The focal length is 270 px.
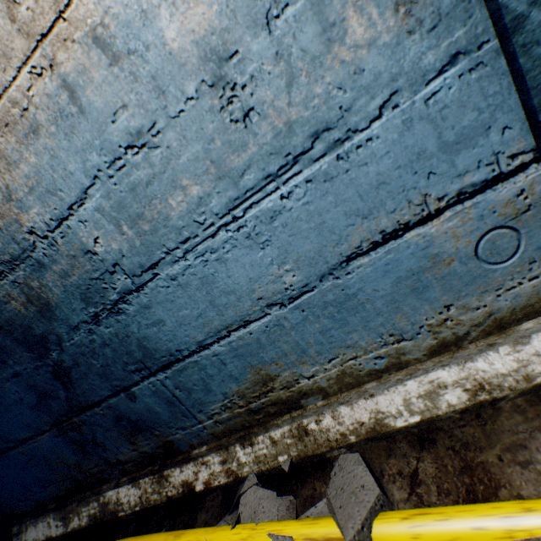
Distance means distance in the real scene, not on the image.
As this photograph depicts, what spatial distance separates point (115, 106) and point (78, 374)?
1.10m

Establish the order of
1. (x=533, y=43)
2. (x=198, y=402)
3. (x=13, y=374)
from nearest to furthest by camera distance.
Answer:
(x=533, y=43) → (x=198, y=402) → (x=13, y=374)

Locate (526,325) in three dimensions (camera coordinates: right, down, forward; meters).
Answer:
(0.79, 0.17, 0.84)

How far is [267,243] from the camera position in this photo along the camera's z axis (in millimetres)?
853

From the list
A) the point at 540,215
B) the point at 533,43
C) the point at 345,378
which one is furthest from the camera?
the point at 345,378

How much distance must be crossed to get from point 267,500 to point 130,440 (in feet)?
2.48

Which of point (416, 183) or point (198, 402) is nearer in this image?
point (416, 183)

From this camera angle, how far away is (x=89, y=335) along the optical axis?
1.10m

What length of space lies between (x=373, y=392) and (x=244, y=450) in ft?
2.05

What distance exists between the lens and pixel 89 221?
90 centimetres

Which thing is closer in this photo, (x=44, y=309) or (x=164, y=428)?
(x=44, y=309)

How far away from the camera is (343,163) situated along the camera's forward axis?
74 centimetres

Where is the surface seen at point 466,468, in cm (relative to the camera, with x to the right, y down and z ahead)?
(56, 57, 78)

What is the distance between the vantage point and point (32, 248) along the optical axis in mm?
971

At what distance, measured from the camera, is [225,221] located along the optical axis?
84 centimetres

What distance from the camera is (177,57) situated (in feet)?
2.27

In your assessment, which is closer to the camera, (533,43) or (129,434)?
(533,43)

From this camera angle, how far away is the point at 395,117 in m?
0.68

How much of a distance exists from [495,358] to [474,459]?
306 millimetres

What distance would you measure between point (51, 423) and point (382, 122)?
1.91 meters

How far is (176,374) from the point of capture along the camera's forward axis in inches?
44.1

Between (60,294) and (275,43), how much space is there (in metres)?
1.11

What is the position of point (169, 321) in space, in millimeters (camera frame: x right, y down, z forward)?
(-381, 193, 1020)
